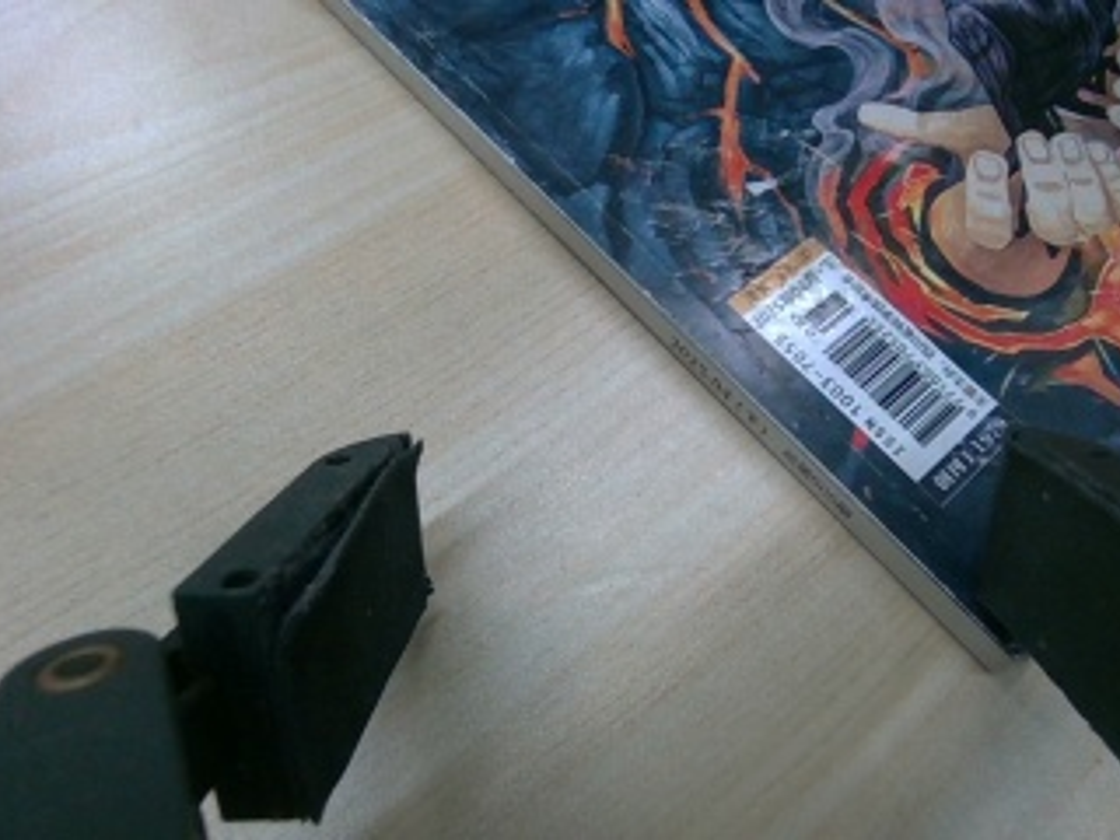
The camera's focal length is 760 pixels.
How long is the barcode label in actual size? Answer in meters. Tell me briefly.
Approximately 0.039 metres.

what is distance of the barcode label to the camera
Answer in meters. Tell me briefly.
About 0.114 metres from the camera.

